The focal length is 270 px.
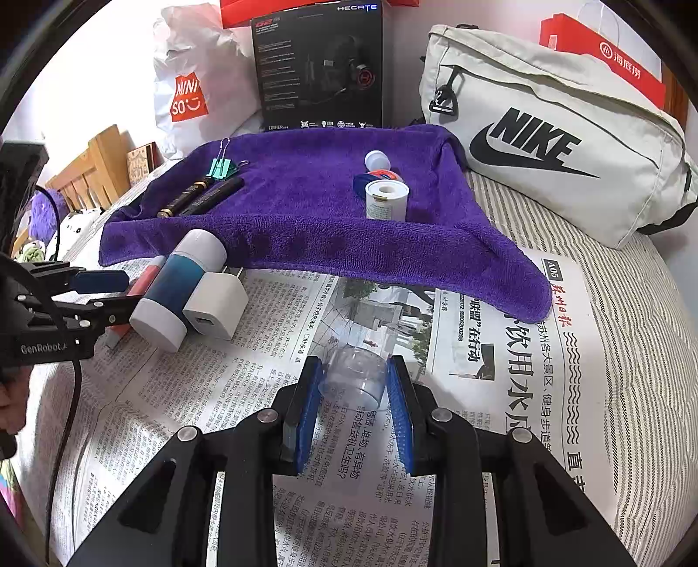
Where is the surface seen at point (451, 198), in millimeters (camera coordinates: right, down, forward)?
(72, -74, 182)

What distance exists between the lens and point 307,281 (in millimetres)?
167

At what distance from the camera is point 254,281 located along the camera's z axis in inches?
6.64

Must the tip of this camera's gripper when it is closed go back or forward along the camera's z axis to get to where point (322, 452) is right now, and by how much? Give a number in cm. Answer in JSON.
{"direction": "back", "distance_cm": 3.0}

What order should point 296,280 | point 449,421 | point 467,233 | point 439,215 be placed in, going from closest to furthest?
point 449,421, point 467,233, point 296,280, point 439,215

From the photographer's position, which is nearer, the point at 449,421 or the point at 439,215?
the point at 449,421

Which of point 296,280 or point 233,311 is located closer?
point 233,311

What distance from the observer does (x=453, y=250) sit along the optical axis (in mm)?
137

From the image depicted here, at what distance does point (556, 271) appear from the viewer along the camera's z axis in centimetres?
15.3

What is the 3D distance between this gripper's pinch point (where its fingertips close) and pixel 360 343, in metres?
0.015

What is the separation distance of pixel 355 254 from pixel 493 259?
0.078 m

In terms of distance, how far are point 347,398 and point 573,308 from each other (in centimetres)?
15.4

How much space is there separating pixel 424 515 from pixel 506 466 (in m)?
0.046

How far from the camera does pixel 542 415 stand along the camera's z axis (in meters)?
0.100

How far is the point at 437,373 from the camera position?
4.85 inches

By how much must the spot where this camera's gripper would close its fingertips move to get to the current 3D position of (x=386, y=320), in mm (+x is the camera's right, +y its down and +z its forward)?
(16, -24, 17)

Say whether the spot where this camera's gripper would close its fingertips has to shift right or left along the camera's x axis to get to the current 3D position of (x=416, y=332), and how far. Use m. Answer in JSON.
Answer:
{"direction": "right", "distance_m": 0.032}

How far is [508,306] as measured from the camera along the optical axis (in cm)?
13.8

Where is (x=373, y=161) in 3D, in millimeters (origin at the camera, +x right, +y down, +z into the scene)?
(18, -133, 239)

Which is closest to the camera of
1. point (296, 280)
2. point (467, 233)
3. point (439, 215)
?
point (467, 233)

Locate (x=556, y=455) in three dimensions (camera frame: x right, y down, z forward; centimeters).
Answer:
(9.7, 7.7, 8.5)

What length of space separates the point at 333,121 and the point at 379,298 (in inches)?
13.79

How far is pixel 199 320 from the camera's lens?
13.0 centimetres

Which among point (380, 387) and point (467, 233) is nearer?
point (380, 387)

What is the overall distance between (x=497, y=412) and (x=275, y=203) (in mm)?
229

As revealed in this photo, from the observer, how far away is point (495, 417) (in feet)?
0.343

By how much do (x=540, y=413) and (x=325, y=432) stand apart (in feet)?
0.345
